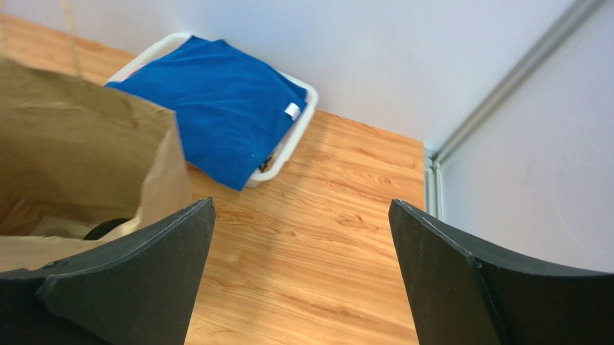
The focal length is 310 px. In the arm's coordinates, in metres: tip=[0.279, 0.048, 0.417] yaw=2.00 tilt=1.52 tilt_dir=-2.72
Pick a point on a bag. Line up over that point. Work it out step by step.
Bag: at (94, 169)
Spot straight below the gripper: (248, 336)
Gap right in the image ≈ -0.231 m
Gap up in the image ≈ 0.167 m
Image right, in the arm's axes = (cos(yaw), sin(yaw)) = (cos(2.00), sin(2.00)) = (-0.416, 0.909)
Image up, in the arm's axes = (-sin(yaw), cos(yaw)) = (-0.909, -0.416)
Move = gap right · image right + gap up · image up = -0.231 · (-0.416, 0.909) + 0.167 · (-0.909, -0.416) = (-0.056, -0.279) m
Target = tip + move = (0.279, 0.048) + (-0.056, -0.279) = (0.223, -0.231) m
Length of the move = √((-0.056)² + (-0.279)²) = 0.285 m
Already lined up (within 0.02 m)? 0.285 ≥ 0.02, so no
